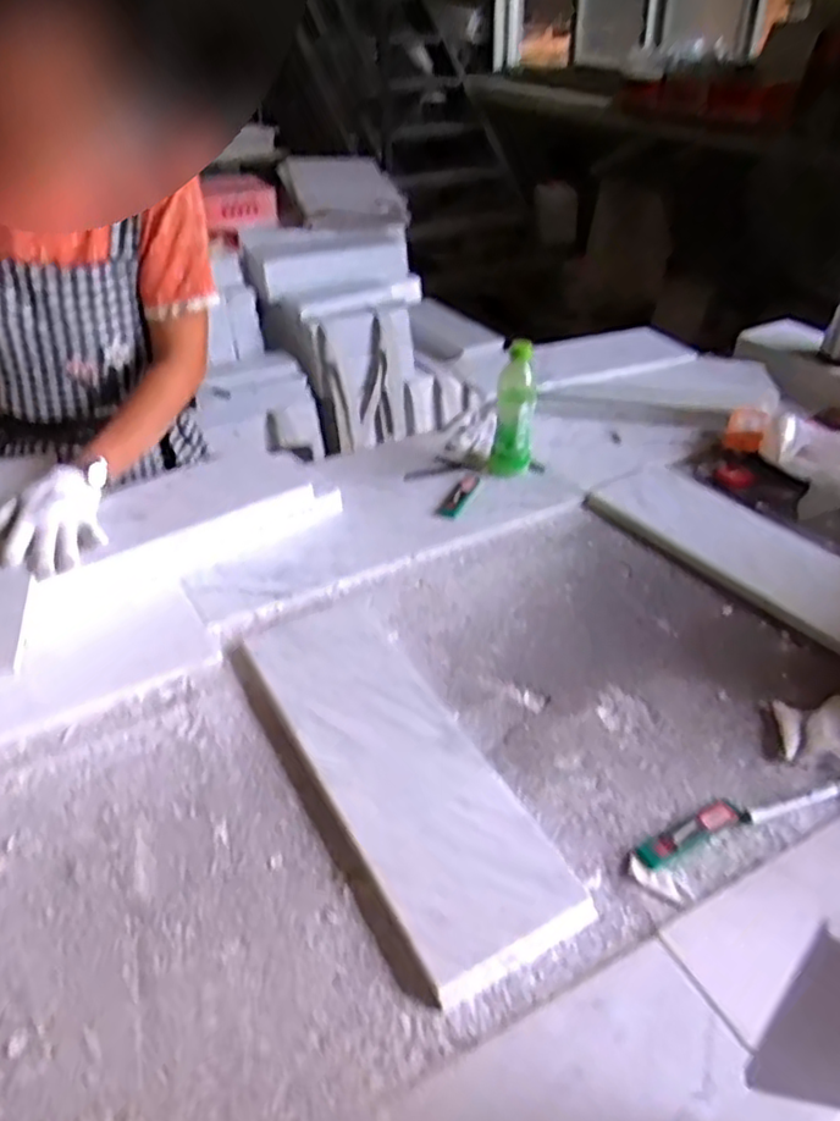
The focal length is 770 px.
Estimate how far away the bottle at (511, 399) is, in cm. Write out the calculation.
Edge pixels: (523, 339), (507, 476)
Physical size ≈ 21.5 cm
Size in pixels = √((523 - 507)² + (476 - 339)²) = 138 px
Distance from the camera = focal length × physical size / size in pixels = 770 × 21.5 / 138 = 120.0 cm
